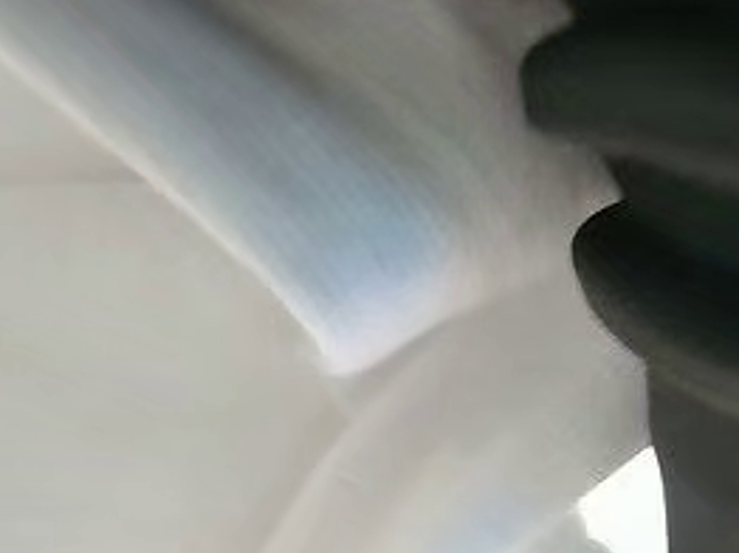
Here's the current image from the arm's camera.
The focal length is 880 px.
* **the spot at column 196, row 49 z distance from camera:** 8 cm.
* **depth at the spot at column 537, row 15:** 8 cm.
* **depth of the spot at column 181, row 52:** 8 cm.
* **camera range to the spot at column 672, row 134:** 6 cm.
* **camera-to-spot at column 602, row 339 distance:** 9 cm.
